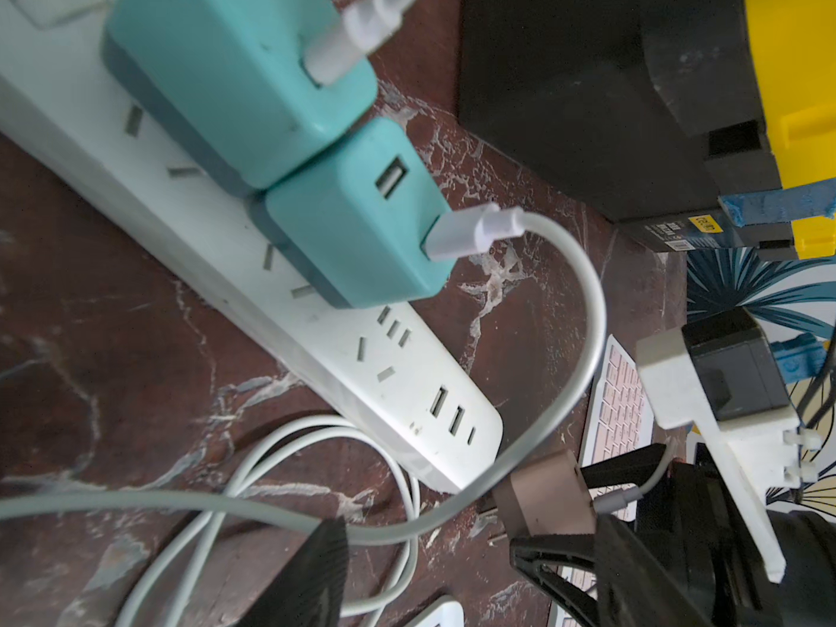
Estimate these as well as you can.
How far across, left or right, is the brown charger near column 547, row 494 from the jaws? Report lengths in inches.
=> Right by 1.6 inches.
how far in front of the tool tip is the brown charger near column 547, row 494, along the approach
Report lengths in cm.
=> 7.7 centimeters.
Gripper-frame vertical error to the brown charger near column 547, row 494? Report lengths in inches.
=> Down by 3.2 inches.
